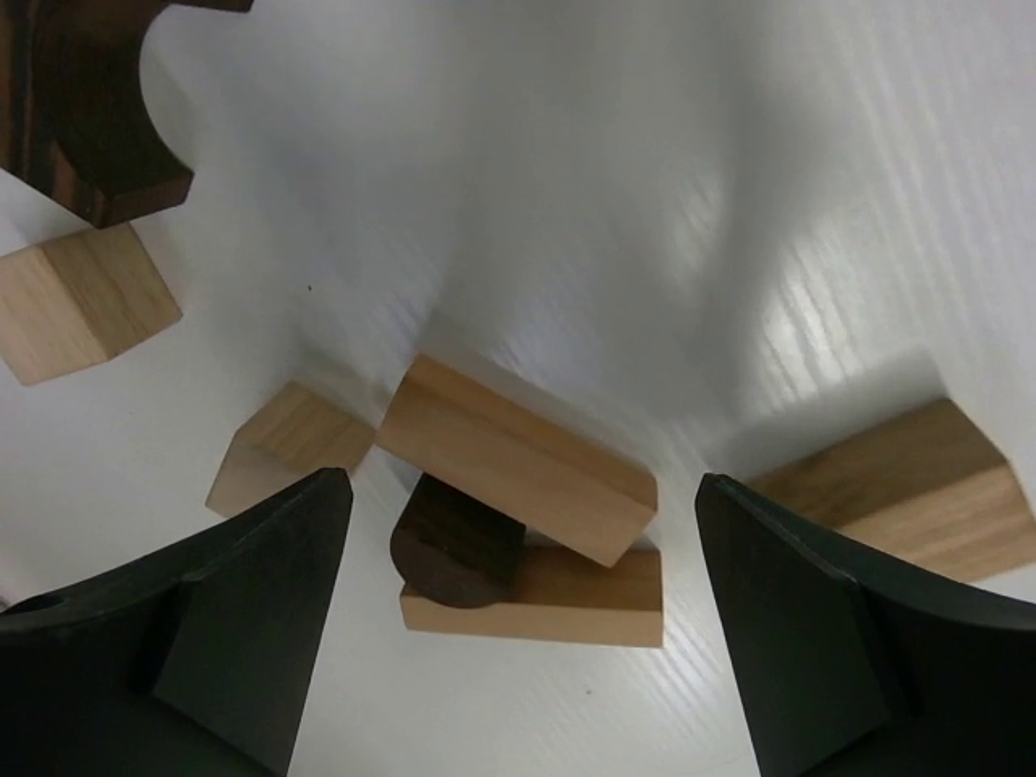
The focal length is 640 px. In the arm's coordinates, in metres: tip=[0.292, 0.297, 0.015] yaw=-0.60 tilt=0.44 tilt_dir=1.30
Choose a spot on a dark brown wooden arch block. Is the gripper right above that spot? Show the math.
Dark brown wooden arch block: at (81, 141)
Where the gripper would land: (526, 459)
Error right in the image: about -0.092 m
Error up in the image: about 0.075 m
Image right, in the arm's axes = (cos(yaw), sin(yaw)) = (cos(-0.60), sin(-0.60)) = (0.825, -0.565)
Image up, in the arm's axes = (-sin(yaw), cos(yaw)) = (0.565, 0.825)
Move = error right * image right + error up * image up = -0.092 * (0.825, -0.565) + 0.075 * (0.565, 0.825) = (-0.034, 0.114) m
Target = tip + move = (0.292, 0.297) + (-0.034, 0.114) = (0.258, 0.411) m
Length of the move = sqrt((-0.034)^2 + 0.114^2) = 0.119 m
Lined up (within 0.02 m)? 0.119 >= 0.02, so no
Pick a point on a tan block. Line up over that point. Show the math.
Tan block: at (84, 295)
Where the gripper would land: (526, 459)
Error right in the image: about -0.104 m
Error up in the image: about 0.042 m
Image right, in the arm's axes = (cos(yaw), sin(yaw)) = (cos(-0.60), sin(-0.60)) = (0.825, -0.565)
Image up, in the arm's axes = (-sin(yaw), cos(yaw)) = (0.565, 0.825)
Move = error right * image right + error up * image up = -0.104 * (0.825, -0.565) + 0.042 * (0.565, 0.825) = (-0.062, 0.093) m
Target = tip + move = (0.292, 0.297) + (-0.062, 0.093) = (0.230, 0.390) m
Length of the move = sqrt((-0.062)^2 + 0.093^2) = 0.112 m
Lined up to begin with (within 0.02 m)? 0.112 >= 0.02, so no
